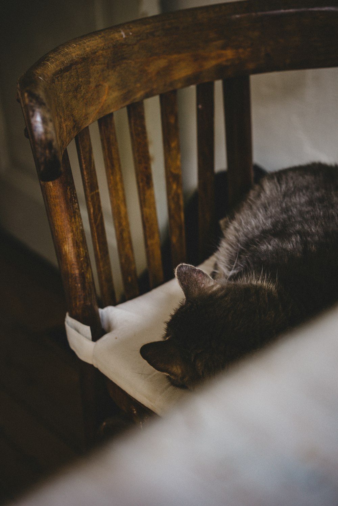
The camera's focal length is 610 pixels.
### How far into the scene is the chair slat at x=145, y=191, counting from the camera? (in meters)
approximately 0.861 m

